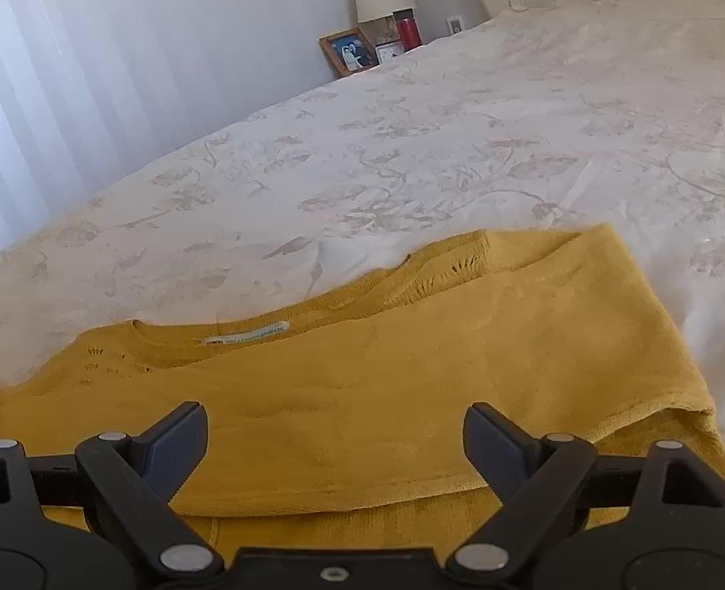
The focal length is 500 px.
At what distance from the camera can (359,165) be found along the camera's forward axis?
0.508 metres

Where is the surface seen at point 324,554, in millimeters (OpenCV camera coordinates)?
(-4, 33, 57)

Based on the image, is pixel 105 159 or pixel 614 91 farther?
pixel 105 159

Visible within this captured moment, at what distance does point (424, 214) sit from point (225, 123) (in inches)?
49.57

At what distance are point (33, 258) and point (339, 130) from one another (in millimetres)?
433

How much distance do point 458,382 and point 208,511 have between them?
0.116 m

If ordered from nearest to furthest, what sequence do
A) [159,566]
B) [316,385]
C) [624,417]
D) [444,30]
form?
[159,566] < [624,417] < [316,385] < [444,30]

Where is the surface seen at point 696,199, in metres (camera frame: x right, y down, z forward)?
(0.231, -0.066, 0.286)

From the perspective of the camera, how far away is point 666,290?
0.228 meters

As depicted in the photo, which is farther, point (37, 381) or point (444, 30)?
point (444, 30)

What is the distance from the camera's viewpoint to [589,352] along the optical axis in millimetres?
198

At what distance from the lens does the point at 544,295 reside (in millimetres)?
240

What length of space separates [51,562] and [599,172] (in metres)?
0.398

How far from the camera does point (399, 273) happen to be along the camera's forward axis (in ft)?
0.973

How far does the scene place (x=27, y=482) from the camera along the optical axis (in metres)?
0.066

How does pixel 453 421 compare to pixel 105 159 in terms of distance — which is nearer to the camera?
pixel 453 421

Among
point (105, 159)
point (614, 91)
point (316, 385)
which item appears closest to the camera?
point (316, 385)

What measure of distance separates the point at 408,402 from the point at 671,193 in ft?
0.816

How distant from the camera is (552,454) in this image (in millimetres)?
90

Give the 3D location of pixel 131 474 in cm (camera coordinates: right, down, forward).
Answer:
(-3.8, 3.0, 7.3)

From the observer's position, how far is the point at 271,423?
0.214 metres

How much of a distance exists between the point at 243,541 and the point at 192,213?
1.455ft

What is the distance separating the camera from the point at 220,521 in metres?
0.186
